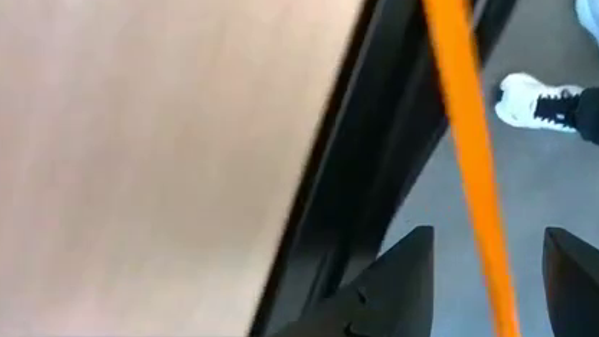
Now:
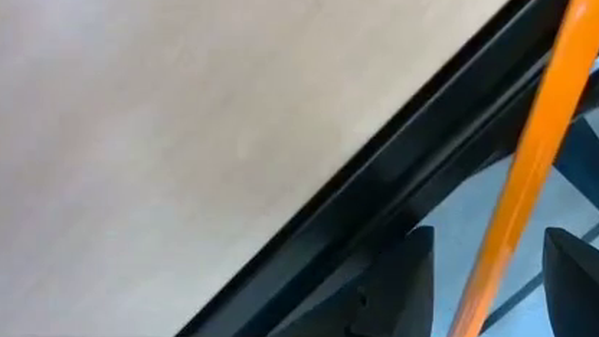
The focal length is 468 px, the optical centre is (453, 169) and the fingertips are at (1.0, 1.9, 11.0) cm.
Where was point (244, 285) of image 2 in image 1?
[282, 278]
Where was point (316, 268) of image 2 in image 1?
[339, 260]
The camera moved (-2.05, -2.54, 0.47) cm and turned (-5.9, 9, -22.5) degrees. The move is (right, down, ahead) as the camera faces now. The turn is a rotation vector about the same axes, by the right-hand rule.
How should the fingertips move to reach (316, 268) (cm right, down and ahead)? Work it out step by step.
Match in image 1: (339, 260)
Lens distortion: small
With the camera's turn undone = (339, 260) rotated by (5.9, -9, 22.5) degrees = (242, 148)
Shift in y = 148 - 268 = -120 px
Pixels from centre = 148 - 169 = -21 px
Depth = (focal length × move down - pixels from centre × move ahead) / shift = (468 × (-2.54) - (-21) × 0.47) / (-120) = (-1188.72 - (-9.87)) / (-120) = -1178.85 / (-120) = 9.8 cm
Right of the camera = (x - centre x) × depth / focal length = (316 - 453) × 9.8 / 468 = -2.9 cm
Down from the camera = (y - centre y) × depth / focal length = (268 - 169) × 9.8 / 468 = 2.1 cm
From the fingertips = (right, down, depth) - fingertips = (-2.9, 2.1, 9.8) - (1.0, 1.9, 11.0) = (-3.9, 0.2, -1.2) cm
Between the fingers? maybe
